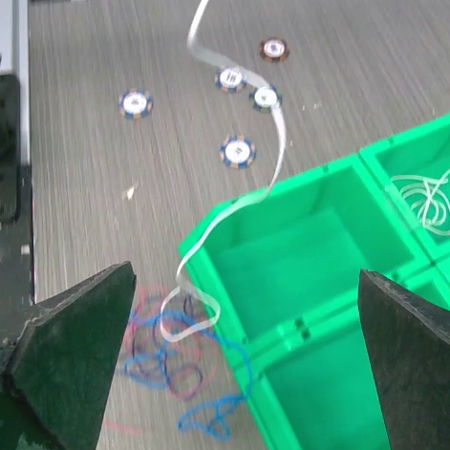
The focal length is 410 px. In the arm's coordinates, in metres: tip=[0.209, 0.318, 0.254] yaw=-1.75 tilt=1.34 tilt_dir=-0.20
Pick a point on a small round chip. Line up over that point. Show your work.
Small round chip: at (236, 147)
Going straight down, the gripper lands at: (228, 365)
Offset right in the image ≈ 0.003 m
Offset up in the image ≈ 0.239 m
Image right, in the arm's axes = (cos(yaw), sin(yaw)) = (cos(-1.75), sin(-1.75)) = (-0.178, -0.984)
Image up, in the arm's axes = (-sin(yaw), cos(yaw)) = (0.984, -0.178)
Move = offset right × image right + offset up × image up = 0.003 × (-0.178, -0.984) + 0.239 × (0.984, -0.178) = (0.235, -0.045) m
New position = tip + move = (0.209, 0.318) + (0.235, -0.045) = (0.444, 0.273) m
Distance to move = √(0.235² + (-0.045)²) = 0.239 m
Lined up before moving (within 0.02 m)? 0.239 ≥ 0.02, so no
